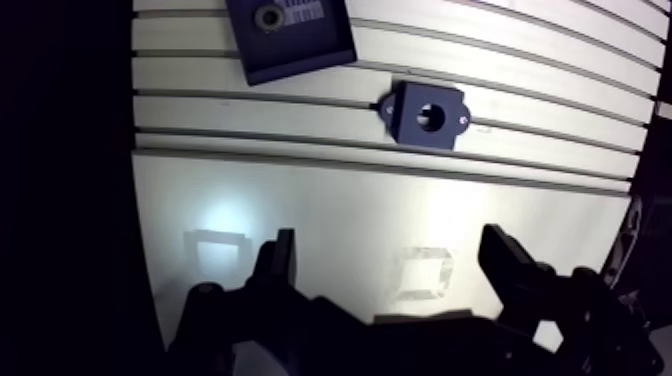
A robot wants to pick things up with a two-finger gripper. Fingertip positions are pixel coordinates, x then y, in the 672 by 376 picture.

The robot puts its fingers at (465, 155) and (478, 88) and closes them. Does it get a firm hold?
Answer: No

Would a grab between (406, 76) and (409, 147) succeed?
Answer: Yes

